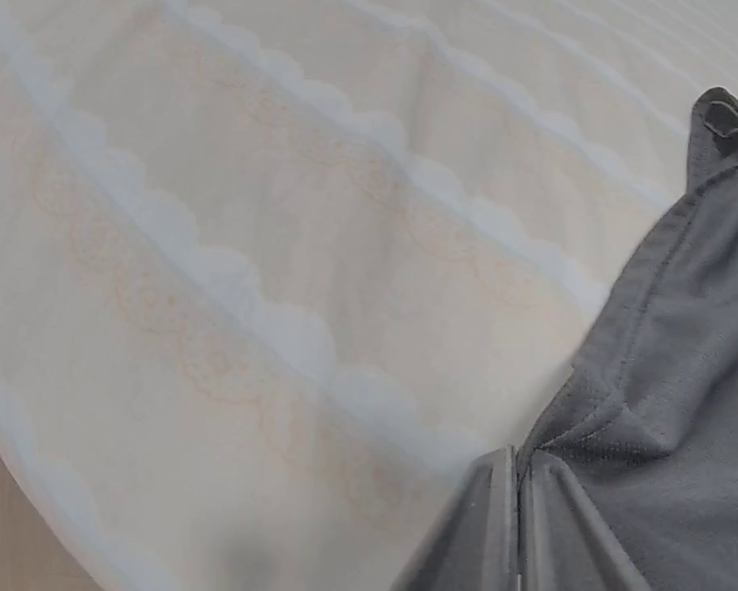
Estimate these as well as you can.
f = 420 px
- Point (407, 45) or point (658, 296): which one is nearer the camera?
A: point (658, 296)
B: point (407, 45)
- A
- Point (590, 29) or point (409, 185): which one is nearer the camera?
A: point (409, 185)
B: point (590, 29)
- A
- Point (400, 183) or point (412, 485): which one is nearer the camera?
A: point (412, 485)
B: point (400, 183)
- A
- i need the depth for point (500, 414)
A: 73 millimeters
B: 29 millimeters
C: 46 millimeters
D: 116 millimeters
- D
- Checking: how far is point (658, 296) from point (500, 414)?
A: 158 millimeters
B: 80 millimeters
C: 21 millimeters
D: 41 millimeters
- B
